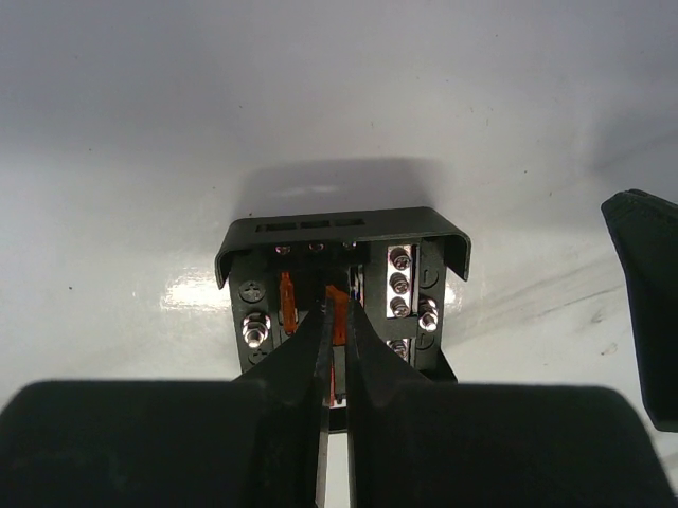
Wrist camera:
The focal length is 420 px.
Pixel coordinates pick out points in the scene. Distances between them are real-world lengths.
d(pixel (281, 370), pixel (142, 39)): 124mm
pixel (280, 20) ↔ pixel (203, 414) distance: 143mm
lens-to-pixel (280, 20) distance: 140mm
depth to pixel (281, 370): 84mm
